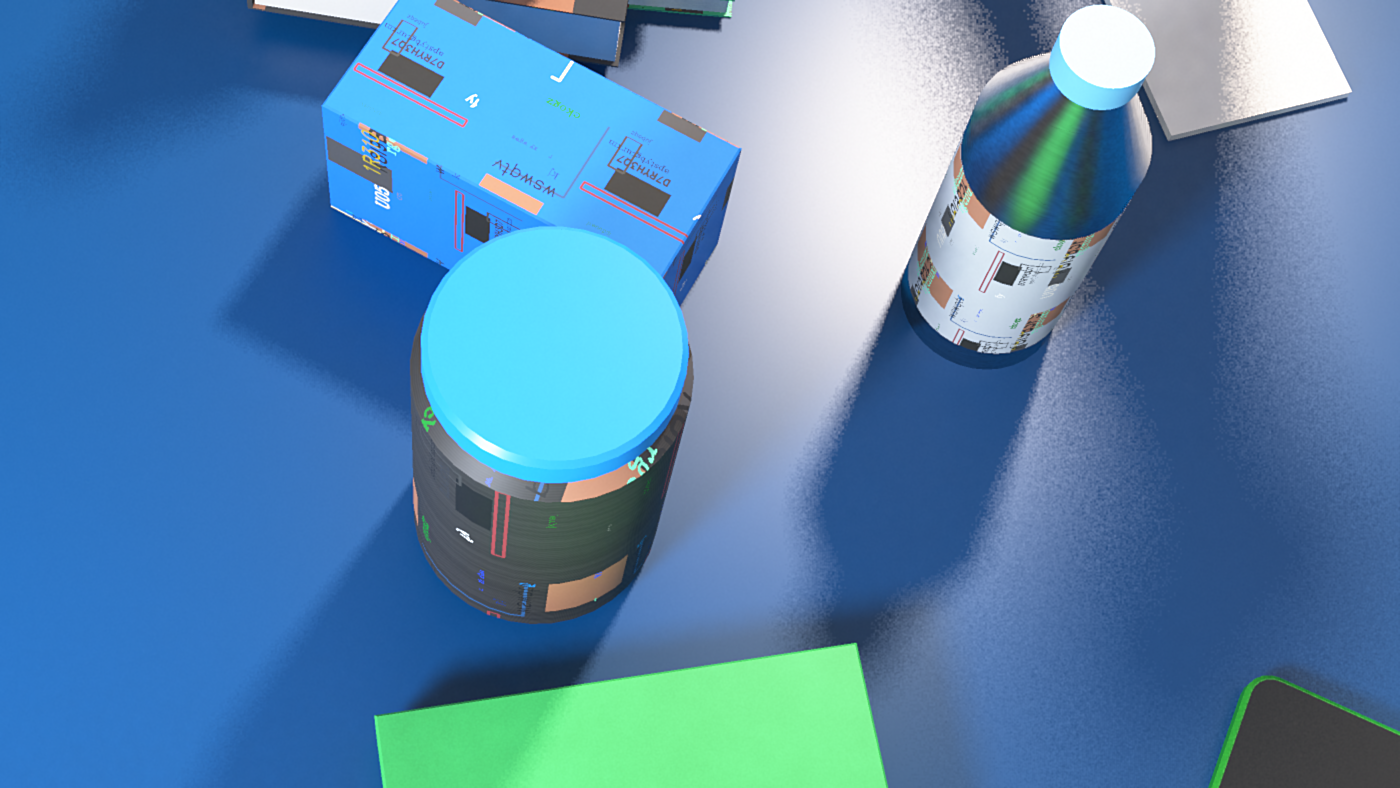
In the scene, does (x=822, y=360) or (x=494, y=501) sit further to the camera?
(x=822, y=360)

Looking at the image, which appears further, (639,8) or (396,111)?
(639,8)

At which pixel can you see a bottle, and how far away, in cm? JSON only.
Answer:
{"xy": [1032, 193], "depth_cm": 72.0}

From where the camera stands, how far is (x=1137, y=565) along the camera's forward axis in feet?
2.662

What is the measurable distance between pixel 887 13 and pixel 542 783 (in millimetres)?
352

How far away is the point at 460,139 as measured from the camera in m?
0.765

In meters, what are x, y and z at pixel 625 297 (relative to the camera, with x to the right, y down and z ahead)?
(-0.022, -0.029, 0.669)

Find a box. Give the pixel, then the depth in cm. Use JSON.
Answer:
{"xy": [515, 147], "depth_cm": 76.7}

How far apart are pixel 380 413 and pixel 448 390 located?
0.158 m

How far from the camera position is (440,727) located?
730mm

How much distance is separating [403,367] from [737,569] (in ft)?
0.468

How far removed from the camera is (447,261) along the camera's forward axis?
82.3cm

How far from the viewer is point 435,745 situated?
0.727 meters

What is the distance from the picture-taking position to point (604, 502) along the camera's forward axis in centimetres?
67.2

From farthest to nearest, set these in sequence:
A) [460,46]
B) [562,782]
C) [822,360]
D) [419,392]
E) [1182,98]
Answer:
[1182,98], [822,360], [460,46], [562,782], [419,392]

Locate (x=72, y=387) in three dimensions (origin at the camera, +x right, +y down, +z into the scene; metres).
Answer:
(-0.225, -0.002, 0.794)

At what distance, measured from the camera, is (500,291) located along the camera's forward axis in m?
0.665

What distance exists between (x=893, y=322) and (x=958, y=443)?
2.11 inches

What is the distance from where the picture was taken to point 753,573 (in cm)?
79.4
